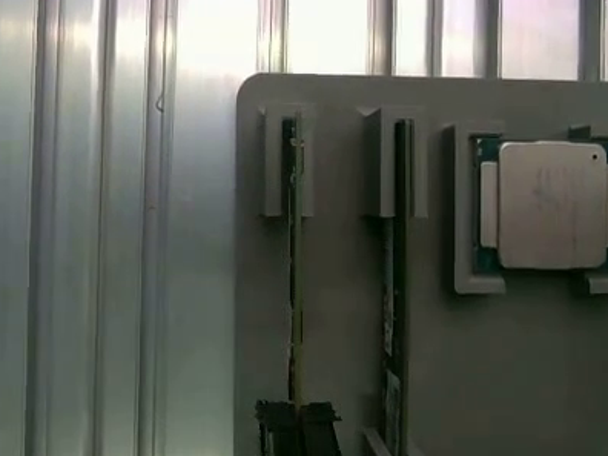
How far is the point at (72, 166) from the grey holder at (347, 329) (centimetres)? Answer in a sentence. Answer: A straight line from the point at (72, 166) to the grey holder at (347, 329) would be 11.3 centimetres long.
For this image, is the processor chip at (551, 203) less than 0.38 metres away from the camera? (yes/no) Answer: yes
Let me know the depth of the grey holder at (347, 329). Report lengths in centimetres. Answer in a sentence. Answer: The grey holder at (347, 329) appears at a camera distance of 21.3 centimetres.
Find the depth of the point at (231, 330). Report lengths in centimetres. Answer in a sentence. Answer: Looking through the camera, the point at (231, 330) is about 21.4 centimetres away.
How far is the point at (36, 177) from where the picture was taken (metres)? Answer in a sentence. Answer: From the viewpoint of this photo, the point at (36, 177) is 0.208 metres away.
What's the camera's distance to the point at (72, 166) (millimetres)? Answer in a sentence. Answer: Looking through the camera, the point at (72, 166) is about 210 millimetres away.
